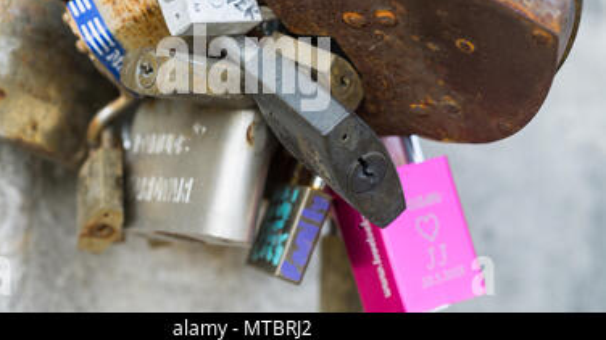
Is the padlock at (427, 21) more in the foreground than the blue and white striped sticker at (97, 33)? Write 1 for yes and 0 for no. 1
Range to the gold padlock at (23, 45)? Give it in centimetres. It's roughly 38.2 cm from the lens.
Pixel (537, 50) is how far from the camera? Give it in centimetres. I'd estimate 29.3 cm.
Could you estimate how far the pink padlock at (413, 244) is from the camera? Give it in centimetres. The pink padlock at (413, 244) sits about 35.7 cm away.
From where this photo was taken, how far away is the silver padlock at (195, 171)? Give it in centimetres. Its depth is about 36.1 cm.
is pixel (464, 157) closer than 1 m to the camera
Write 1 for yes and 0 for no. 1
